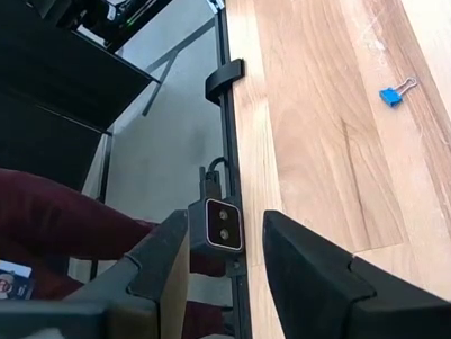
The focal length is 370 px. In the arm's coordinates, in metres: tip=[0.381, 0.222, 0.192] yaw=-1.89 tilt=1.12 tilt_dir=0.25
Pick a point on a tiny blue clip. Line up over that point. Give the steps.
Tiny blue clip: pixel (391, 94)
Where the gripper would land: (440, 294)
Gap right in the picture ≈ 0.011 m, ignoring height (the point only appears left of the landing spot because of the viewpoint)
Gap up in the picture ≈ 0.146 m
Picture right, in the arm's axes = (cos(yaw), sin(yaw)) = (cos(-1.89), sin(-1.89)) = (-0.314, -0.949)
Picture up, in the arm's axes = (-sin(yaw), cos(yaw)) = (0.949, -0.314)
Move = gap right · picture right + gap up · picture up = 0.011 · (-0.314, -0.949) + 0.146 · (0.949, -0.314) = (0.135, -0.056) m
Goal = tip + move = (0.381, 0.222) + (0.135, -0.056) = (0.516, 0.166) m
Distance to move = √(0.135² + (-0.056)²) = 0.146 m
Lined up to begin with (within 0.02 m)? 0.146 ≥ 0.02, so no
